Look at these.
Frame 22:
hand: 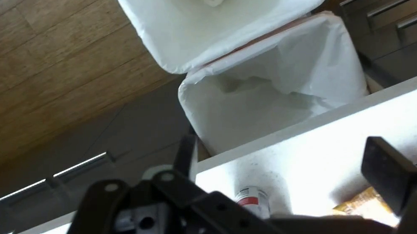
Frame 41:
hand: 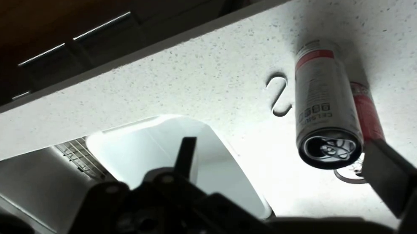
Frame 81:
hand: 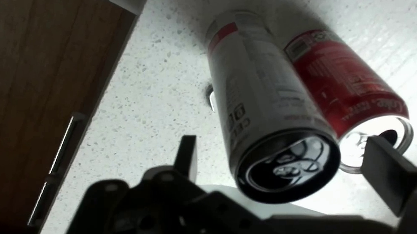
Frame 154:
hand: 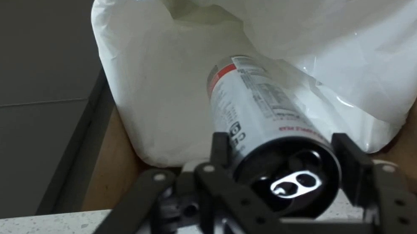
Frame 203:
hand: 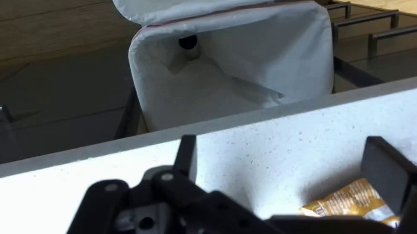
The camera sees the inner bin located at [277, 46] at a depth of 0.609m.
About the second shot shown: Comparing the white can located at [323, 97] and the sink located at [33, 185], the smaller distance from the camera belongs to the white can.
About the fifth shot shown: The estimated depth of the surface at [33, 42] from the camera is 1.156m.
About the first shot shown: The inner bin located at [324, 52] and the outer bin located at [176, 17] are 0.375m apart.
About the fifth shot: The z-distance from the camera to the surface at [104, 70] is 0.807m.
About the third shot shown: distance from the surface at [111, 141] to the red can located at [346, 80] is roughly 0.239m
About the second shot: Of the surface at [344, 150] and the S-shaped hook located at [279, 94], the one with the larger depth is the S-shaped hook located at [279, 94].
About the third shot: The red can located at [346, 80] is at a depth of 0.206m.
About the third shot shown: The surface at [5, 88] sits 1.294m from the camera.
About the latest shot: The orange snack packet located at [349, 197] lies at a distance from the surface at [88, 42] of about 1.062m.
